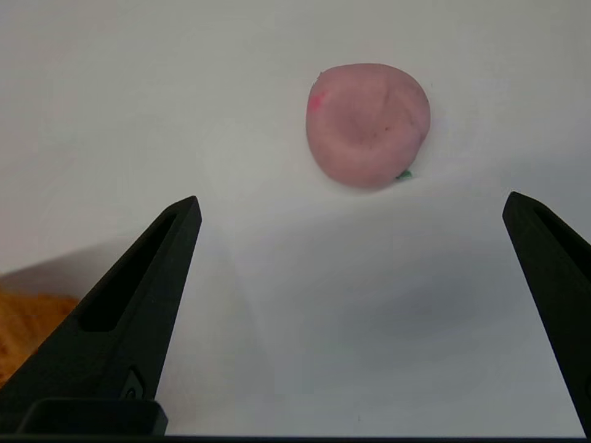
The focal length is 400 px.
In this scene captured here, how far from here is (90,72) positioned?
265 mm

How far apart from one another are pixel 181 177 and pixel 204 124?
0.037m

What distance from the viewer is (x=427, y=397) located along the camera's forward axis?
0.248 metres

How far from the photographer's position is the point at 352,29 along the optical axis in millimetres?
237

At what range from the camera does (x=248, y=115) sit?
0.824 feet

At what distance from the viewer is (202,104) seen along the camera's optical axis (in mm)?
255

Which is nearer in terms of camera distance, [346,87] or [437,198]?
[346,87]

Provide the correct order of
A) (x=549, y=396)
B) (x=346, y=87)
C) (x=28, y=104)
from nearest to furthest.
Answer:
(x=346, y=87) < (x=549, y=396) < (x=28, y=104)

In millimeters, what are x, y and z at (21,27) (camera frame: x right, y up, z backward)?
(-179, 127, -270)

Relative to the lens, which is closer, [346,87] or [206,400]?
[346,87]

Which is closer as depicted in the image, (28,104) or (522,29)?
(522,29)

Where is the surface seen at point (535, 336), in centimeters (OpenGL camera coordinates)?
(14.7, -7.0, -23.4)

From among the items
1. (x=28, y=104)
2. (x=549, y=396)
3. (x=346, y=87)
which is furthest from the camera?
(x=28, y=104)

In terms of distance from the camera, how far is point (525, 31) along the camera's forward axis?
22.2 cm

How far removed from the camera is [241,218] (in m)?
0.257

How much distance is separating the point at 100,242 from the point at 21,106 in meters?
0.105

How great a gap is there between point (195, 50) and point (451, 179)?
7.00 inches

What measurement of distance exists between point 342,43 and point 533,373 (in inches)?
9.22

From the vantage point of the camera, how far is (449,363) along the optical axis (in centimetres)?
24.4

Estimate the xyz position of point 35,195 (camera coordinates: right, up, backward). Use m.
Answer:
(-0.177, 0.017, -0.278)

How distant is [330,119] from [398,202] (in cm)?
6.9

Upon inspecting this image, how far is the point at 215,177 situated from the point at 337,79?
10.0cm

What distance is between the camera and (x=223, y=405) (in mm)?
269
